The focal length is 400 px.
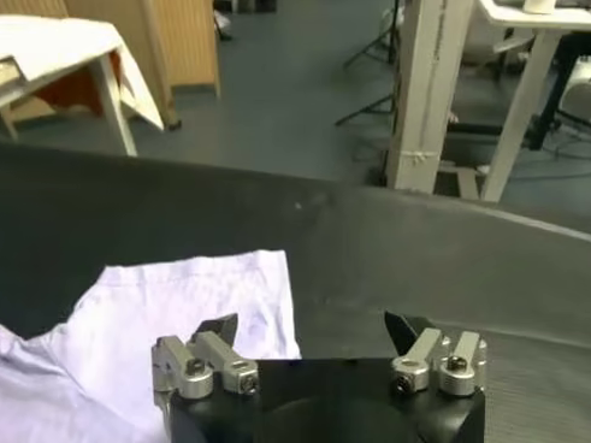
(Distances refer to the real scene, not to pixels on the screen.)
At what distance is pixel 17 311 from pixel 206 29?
7.628 feet

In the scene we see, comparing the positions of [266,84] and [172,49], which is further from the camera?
[266,84]

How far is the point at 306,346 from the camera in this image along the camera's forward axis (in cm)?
27.5

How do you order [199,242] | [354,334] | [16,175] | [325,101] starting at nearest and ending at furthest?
[354,334] < [199,242] < [16,175] < [325,101]

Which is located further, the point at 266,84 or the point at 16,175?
the point at 266,84

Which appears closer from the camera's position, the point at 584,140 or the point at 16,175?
the point at 16,175

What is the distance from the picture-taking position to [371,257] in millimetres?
338

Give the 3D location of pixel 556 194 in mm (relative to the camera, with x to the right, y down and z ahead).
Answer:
(1142, -118, 1725)

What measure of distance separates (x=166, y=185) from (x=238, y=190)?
8.0 centimetres

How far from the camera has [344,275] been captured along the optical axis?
1.062 ft

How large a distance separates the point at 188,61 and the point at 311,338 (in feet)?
7.979

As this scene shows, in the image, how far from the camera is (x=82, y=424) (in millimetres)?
235

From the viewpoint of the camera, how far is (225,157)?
201.8 centimetres

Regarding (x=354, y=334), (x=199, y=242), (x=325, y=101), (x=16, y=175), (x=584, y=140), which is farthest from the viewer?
(x=325, y=101)

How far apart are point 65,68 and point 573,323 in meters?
1.000

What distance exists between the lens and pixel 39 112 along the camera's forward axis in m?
2.127

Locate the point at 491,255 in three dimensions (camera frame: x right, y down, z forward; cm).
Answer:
(16.7, 2.9, 33.6)

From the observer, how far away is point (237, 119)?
7.659 ft

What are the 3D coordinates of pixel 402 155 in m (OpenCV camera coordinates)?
(0.306, -0.187, 1.137)

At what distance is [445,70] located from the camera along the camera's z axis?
3.186 ft

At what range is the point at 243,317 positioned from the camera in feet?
0.963

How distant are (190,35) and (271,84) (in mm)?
637

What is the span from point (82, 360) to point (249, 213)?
0.187 metres
